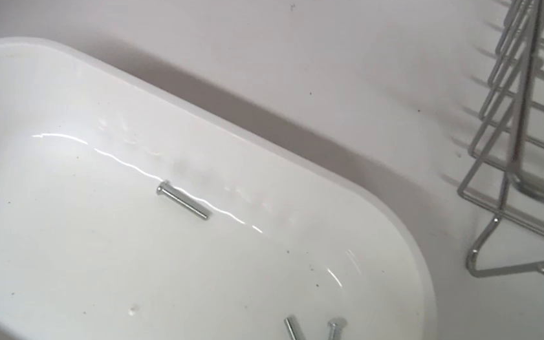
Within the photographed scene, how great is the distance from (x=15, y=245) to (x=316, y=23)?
23.7cm

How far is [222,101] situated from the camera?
0.914 feet

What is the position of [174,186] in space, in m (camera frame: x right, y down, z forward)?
(-0.057, 0.009, 0.246)

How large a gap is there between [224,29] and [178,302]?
6.93 inches

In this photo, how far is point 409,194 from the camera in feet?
0.90

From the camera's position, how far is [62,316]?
0.21m

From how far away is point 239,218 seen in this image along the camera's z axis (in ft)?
0.81

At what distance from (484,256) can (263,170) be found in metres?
0.14

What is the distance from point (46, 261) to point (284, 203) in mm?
129

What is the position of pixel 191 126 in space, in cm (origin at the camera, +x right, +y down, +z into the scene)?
(-4.2, -2.1, 22.0)

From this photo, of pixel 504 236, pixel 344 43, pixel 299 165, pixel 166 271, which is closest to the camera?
pixel 299 165

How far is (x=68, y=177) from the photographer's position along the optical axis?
23.8 centimetres

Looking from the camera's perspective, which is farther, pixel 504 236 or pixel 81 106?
pixel 504 236

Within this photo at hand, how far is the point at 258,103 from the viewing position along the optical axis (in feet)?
0.93

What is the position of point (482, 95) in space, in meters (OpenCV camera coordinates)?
(0.142, -0.047, 0.314)

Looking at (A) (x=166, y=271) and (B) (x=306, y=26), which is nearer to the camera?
(A) (x=166, y=271)

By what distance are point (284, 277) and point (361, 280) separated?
1.61 inches

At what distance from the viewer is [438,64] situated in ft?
1.05

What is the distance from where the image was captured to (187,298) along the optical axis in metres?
0.22

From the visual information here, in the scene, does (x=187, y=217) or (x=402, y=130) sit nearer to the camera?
(x=187, y=217)

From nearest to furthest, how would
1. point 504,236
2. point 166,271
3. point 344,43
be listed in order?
point 166,271 < point 504,236 < point 344,43

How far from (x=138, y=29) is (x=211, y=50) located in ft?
0.17

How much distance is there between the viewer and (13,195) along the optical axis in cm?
22.9
